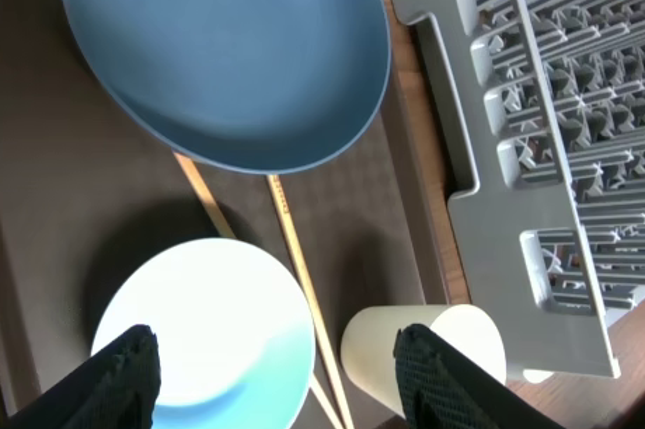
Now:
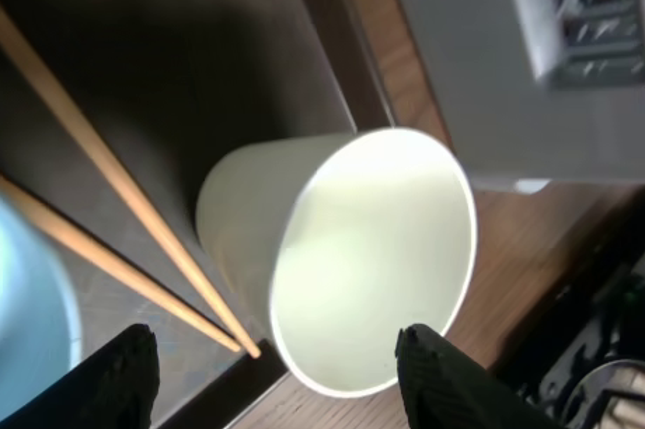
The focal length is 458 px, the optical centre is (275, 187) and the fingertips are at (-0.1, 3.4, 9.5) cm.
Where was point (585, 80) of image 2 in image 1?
[564, 309]
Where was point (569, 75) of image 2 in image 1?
[555, 305]
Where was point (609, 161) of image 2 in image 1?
[580, 358]
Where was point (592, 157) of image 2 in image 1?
[570, 354]
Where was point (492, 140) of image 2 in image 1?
[510, 338]
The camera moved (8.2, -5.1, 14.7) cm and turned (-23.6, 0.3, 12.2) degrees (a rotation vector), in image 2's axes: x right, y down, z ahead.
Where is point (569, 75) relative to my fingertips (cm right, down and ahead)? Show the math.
Same point in image 1: (555, 305)
Lens distortion: small, but the shift is too small to rely on once the turn is undone
Estimated depth ≈ 18.8 cm
Right of the camera ≈ 12.2 cm
Down from the camera ≈ -4.7 cm
Offset = (right, down, depth) - fingertips = (12.2, -4.7, 18.8) - (-0.1, 3.4, 9.5) = (12.3, -8.1, 9.3) cm
Would the fingertips close on that exact spot? no
